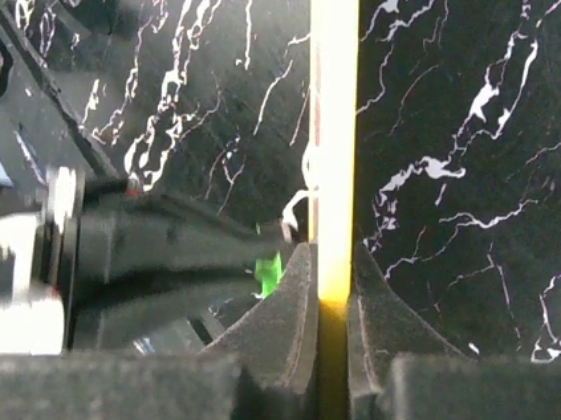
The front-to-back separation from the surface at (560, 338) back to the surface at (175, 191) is 177 mm.
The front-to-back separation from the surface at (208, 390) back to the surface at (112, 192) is 242 mm.
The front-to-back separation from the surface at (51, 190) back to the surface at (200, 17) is 129 mm.
